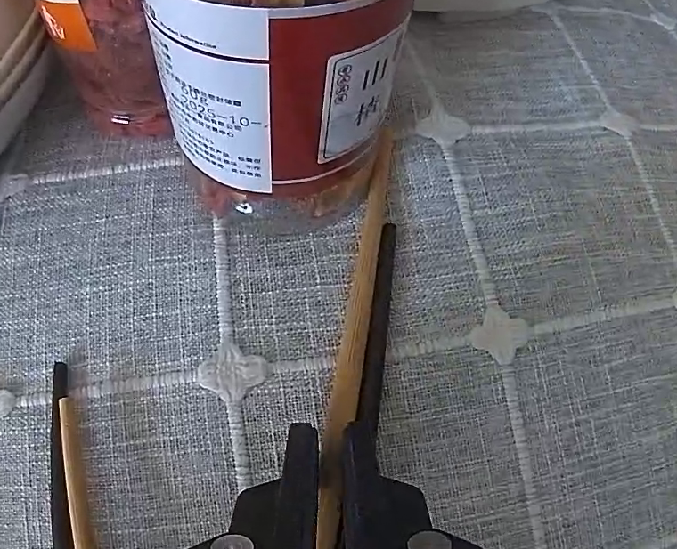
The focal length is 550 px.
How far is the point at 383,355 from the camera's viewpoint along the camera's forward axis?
0.142 metres

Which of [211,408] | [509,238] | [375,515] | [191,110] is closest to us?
[375,515]

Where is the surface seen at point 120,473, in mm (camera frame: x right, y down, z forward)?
(-56, 50, 125)

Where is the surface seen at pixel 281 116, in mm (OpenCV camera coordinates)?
(-12, -32, 108)

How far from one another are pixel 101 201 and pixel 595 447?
16.2 cm

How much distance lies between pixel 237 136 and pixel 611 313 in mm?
118

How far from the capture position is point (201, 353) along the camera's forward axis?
140mm

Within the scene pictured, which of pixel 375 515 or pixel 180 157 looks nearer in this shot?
pixel 375 515

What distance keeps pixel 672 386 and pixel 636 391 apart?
0.014m

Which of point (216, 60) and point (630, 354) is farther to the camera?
point (630, 354)

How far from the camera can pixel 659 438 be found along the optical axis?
0.444 feet

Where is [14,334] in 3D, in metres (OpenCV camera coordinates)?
(-0.093, 0.016, 0.138)

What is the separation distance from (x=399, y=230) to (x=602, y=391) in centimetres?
7.6

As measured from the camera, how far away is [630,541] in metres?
0.123

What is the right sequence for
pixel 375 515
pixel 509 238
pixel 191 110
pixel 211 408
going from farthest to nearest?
pixel 509 238 > pixel 211 408 > pixel 191 110 > pixel 375 515

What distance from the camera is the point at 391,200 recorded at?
162mm

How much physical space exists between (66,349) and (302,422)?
69mm

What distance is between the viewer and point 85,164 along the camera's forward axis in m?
0.162

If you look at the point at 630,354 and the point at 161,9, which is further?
the point at 630,354

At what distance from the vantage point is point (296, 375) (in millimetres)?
139

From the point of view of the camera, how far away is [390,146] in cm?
17.0

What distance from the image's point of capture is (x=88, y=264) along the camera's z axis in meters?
0.148

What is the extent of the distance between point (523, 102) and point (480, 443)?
12.0 centimetres
